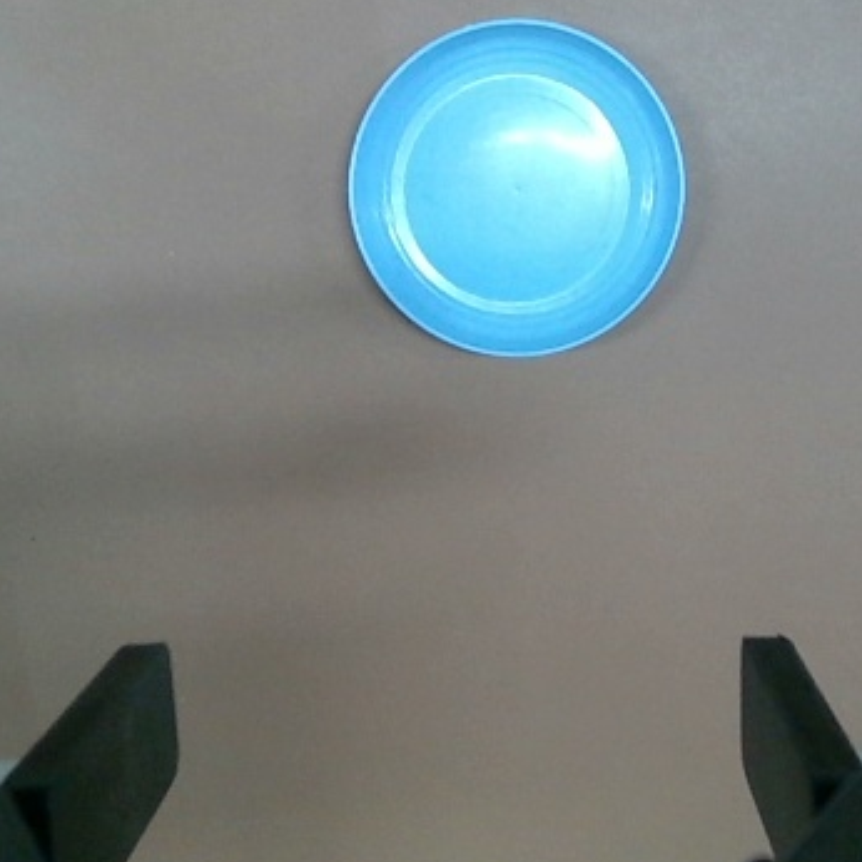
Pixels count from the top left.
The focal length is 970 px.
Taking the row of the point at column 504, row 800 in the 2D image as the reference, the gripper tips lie above it.
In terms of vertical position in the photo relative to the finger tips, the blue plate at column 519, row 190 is further up.
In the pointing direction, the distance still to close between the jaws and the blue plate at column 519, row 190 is 43.2 centimeters.
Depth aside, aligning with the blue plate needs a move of 1.3 centimeters right and 8.0 centimeters up.
